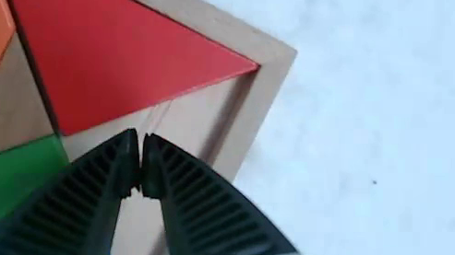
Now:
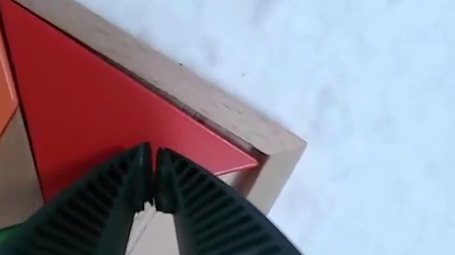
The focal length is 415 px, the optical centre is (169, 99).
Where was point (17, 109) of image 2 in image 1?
[14, 34]
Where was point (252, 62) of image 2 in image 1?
out of view
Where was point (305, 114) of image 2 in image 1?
[296, 27]
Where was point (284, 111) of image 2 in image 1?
[275, 26]
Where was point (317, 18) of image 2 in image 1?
out of view
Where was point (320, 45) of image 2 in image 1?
out of view
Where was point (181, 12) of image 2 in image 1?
out of view
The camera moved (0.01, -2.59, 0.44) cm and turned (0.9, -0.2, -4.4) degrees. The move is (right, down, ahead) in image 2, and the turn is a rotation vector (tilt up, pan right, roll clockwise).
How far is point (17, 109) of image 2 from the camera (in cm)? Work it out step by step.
In image 1: (14, 34)
Lens distortion: small
With the camera's turn undone = (14, 34) rotated by (-0.9, 0.2, 4.4) degrees = (21, 29)
Shift in y = 29 - 109 = -80 px
Pixels from centre = 29 - 99 = -70 px
Depth = (focal length * move down - pixels from centre * move ahead) / shift = (415 * (-2.59) - (-70) * 0.44) / (-80) = (-1074.85 - (-30.8)) / (-80) = -1044.05 / (-80) = 13.1 cm
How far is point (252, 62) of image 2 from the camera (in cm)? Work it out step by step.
In image 1: out of view, so can't triangulate
Estimated depth: about 14.6 cm
